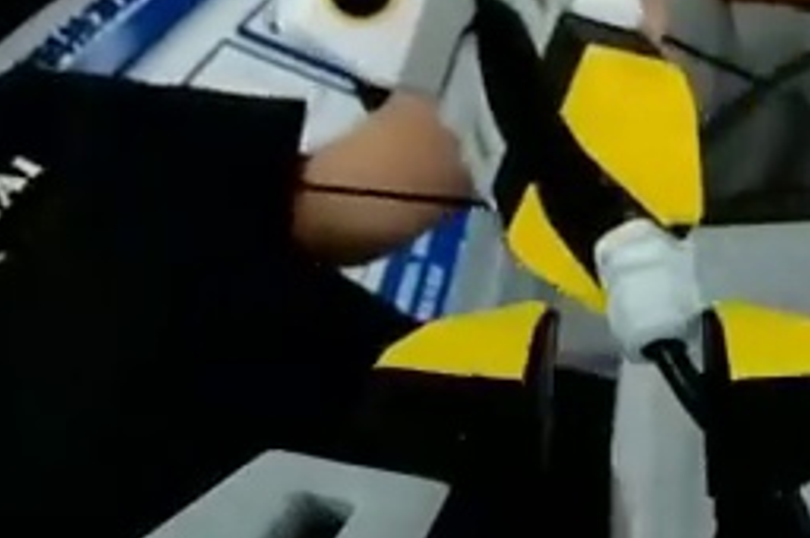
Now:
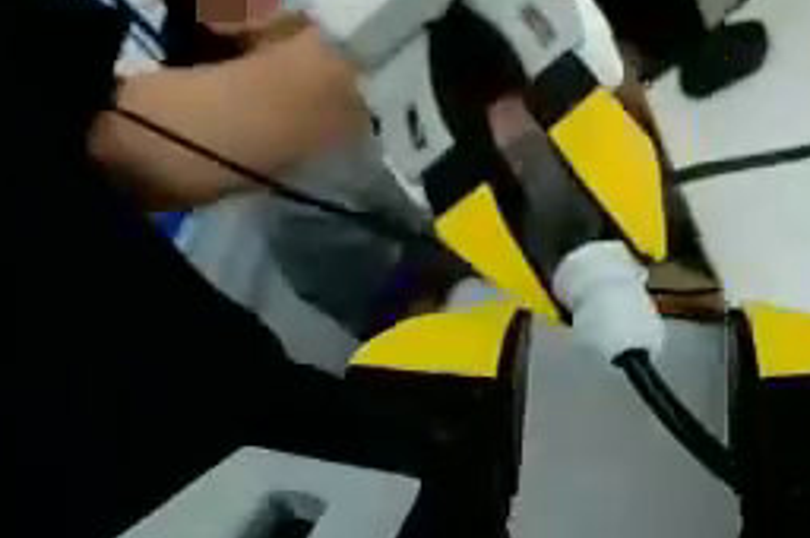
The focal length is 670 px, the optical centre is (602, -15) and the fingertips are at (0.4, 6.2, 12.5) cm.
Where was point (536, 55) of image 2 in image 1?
[541, 28]
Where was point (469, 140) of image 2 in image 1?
[518, 139]
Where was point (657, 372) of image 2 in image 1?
[690, 359]
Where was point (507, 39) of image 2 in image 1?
[522, 18]
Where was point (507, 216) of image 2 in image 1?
[552, 210]
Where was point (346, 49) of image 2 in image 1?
[405, 87]
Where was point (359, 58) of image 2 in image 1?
[422, 89]
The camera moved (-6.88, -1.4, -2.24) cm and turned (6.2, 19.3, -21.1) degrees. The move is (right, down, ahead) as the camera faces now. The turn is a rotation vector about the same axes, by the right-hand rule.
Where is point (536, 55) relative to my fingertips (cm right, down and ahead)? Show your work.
Same point in image 1: (541, 28)
Lens distortion: small
Corrected for the turn = (541, 28) rotated by (-6.2, -19.3, 21.1) degrees = (272, 36)
Disparity in x = 272 − 536 = -264 px
Pixels from centre = 272 − 602 = -330 px
Depth = (focal length × move right − pixels from centre × move ahead) / disparity = (670 × (-6.88) − (-330) × (-2.24)) / (-264) = (-4609.6 − 739.2) / (-264) = -5348.8 / (-264) = 20.3 cm
Right of the camera = (x − centre x) × depth / focal length = (536 − 602) × 20.3 / 670 = -2.0 cm
Down from the camera = (y − centre y) × depth / focal length = (55 − (-15)) × 20.3 / 670 = 2.1 cm
From the fingertips = (right, down, depth) − fingertips = (-2.0, 2.1, 20.3) − (0.4, 6.2, 12.5) = (-2.4, -4.1, 7.8) cm
Is that point where the fingertips would close? no
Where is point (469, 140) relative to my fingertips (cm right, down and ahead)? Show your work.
Same point in image 1: (518, 139)
Lens distortion: small
Corrected for the turn = (518, 139) rotated by (-6.2, -19.3, 21.1) degrees = (191, 148)
Disparity in x = 191 − 469 = -278 px
Pixels from centre = 191 − 602 = -411 px
Depth = (focal length × move right − pixels from centre × move ahead) / disparity = (670 × (-6.88) − (-411) × (-2.24)) / (-278) = (-4609.6 − 920.64) / (-278) = -5530.24 / (-278) = 19.9 cm
Right of the camera ≈ -4.1 cm
Down from the camera ≈ 4.8 cm
From the fingertips = (right, down, depth) − fingertips = (-4.1, 4.8, 19.9) − (0.4, 6.2, 12.5) = (-4.5, -1.4, 7.4) cm
Is that point where the fingertips would close? no
